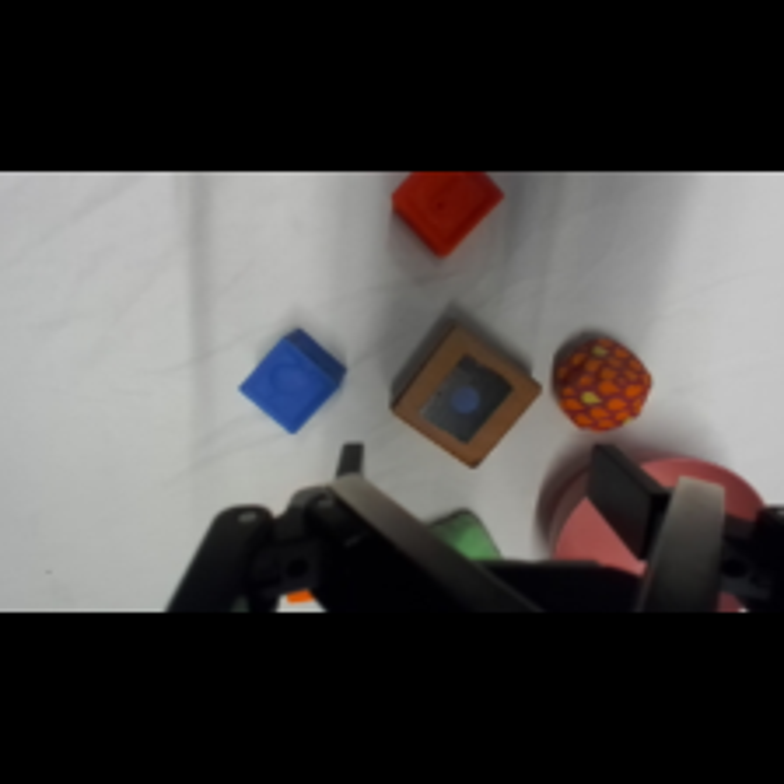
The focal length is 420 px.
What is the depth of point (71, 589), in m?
0.434
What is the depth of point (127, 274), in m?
0.354
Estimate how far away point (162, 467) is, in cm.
39.8
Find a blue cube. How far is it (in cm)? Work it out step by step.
Location: (299, 376)
Edges: (266, 357), (320, 402)
Apparent size = √((320 − 266)² + (402 − 357)²) = 70 px
Physical size ≈ 5.3 cm
Depth = focal length × physical size / apparent size = 420 × 5.3 / 70 = 31.8 cm
